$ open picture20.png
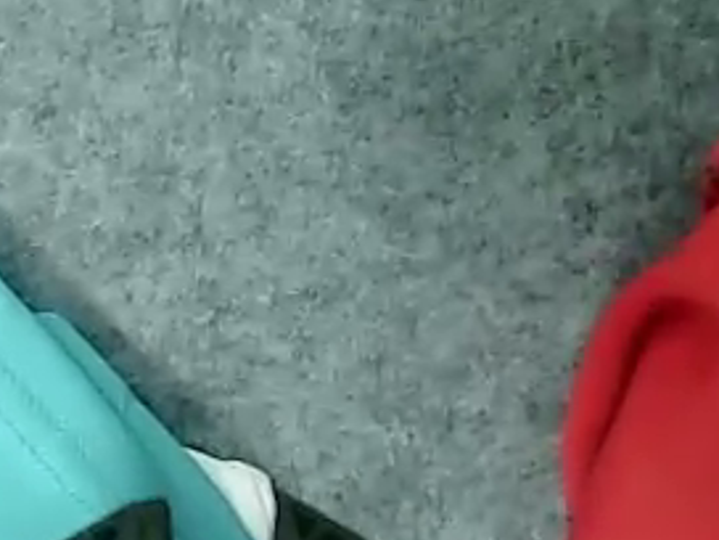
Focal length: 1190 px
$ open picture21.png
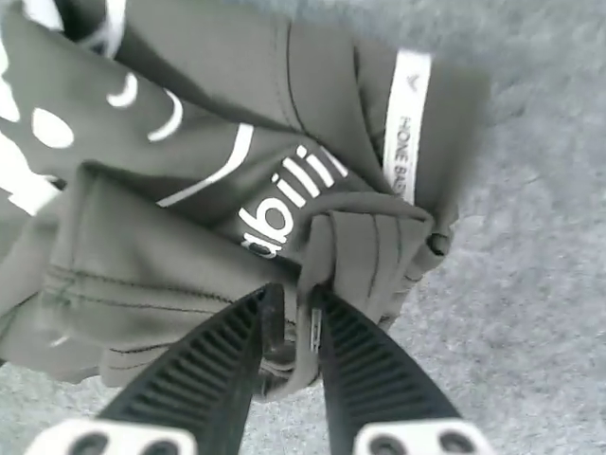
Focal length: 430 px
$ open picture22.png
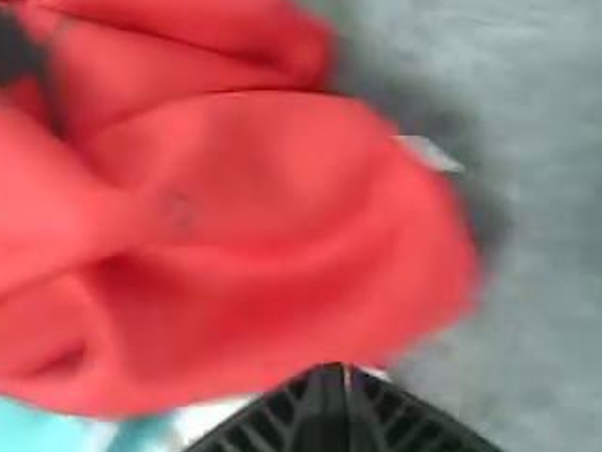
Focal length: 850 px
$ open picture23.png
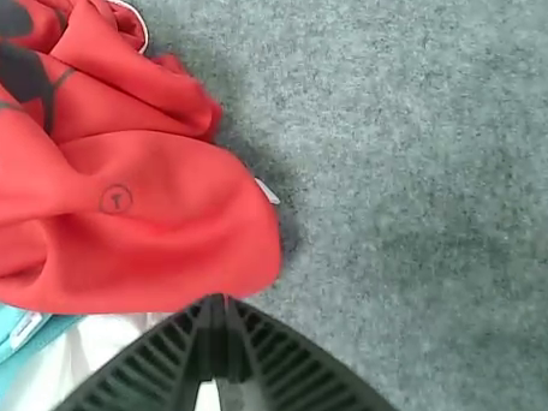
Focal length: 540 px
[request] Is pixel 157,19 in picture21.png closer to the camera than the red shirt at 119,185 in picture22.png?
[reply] yes
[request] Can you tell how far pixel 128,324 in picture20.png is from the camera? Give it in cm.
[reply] about 22.9 centimetres
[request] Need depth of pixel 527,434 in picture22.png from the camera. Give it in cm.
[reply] about 22.2 centimetres
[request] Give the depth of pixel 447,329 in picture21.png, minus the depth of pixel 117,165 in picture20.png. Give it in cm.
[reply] -3.8 centimetres
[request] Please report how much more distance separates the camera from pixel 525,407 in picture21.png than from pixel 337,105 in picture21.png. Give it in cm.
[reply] about 8.0 centimetres
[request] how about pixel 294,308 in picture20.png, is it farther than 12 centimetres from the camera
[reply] yes
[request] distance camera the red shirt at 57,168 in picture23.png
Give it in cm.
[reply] about 17.0 centimetres
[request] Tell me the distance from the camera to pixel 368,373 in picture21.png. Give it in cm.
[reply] about 9.4 centimetres
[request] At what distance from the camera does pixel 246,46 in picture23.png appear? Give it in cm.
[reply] about 27.7 centimetres
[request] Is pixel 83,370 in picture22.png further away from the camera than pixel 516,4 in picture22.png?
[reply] no
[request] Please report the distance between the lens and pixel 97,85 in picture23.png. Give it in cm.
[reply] about 20.8 centimetres
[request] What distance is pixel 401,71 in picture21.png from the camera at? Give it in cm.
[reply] about 12.5 centimetres
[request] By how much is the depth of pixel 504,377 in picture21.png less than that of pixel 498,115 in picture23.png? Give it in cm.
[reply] 5.5 centimetres
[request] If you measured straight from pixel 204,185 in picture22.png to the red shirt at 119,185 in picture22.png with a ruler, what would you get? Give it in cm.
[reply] about 1.6 centimetres
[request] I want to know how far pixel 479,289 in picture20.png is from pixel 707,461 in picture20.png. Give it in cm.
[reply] about 5.3 centimetres
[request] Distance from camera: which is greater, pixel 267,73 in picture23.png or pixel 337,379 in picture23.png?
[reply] pixel 267,73 in picture23.png
